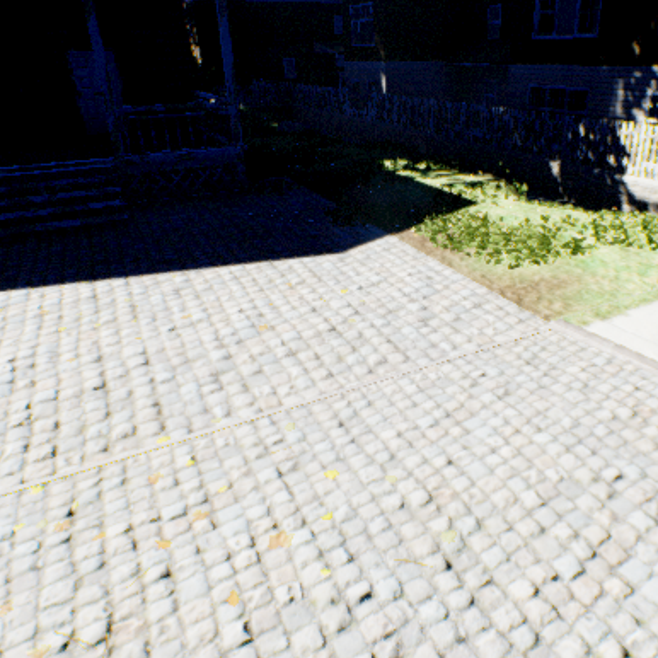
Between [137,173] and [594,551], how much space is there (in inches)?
450

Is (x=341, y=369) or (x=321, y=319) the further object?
(x=321, y=319)

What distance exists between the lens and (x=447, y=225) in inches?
386

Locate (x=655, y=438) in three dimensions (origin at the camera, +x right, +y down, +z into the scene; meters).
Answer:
(2.71, 0.90, 4.34)

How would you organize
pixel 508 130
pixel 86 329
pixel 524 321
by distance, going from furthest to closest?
pixel 508 130, pixel 86 329, pixel 524 321

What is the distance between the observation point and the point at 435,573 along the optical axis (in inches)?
135

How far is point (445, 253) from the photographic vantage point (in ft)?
28.6

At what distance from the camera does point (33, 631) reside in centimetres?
339

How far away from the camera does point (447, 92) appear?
95.7 ft

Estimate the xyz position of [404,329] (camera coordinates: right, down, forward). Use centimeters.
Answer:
(92, -1, 642)

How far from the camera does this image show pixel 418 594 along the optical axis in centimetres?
333

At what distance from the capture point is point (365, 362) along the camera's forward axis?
19.1 feet

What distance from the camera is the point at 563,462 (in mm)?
4170

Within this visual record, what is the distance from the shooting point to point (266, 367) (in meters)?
5.88

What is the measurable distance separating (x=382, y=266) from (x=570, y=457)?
464cm

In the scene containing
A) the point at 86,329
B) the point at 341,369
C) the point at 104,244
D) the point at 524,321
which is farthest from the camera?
the point at 104,244

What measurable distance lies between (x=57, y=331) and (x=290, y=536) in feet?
15.0

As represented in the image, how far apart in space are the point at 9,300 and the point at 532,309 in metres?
7.00

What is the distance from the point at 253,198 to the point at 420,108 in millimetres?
11542

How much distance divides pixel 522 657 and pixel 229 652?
5.16ft

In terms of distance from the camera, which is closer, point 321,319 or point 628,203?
point 321,319

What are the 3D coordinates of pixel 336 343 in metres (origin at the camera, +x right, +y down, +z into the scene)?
(0.12, 0.14, 6.24)

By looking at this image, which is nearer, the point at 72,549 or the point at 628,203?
the point at 72,549
